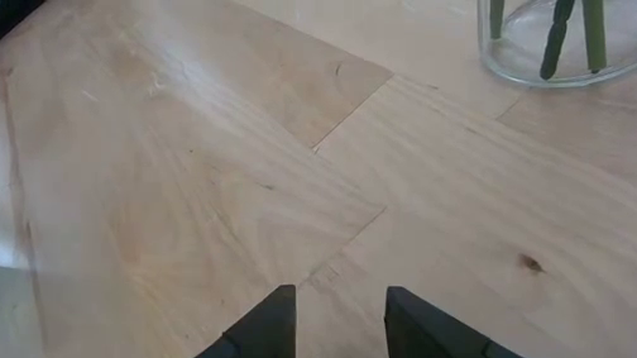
### how far do my fingers have to go to hit the green stem at 594,20, each way
(Unit: centimetres)
right by 8.2, up by 7.3, forward by 4.9

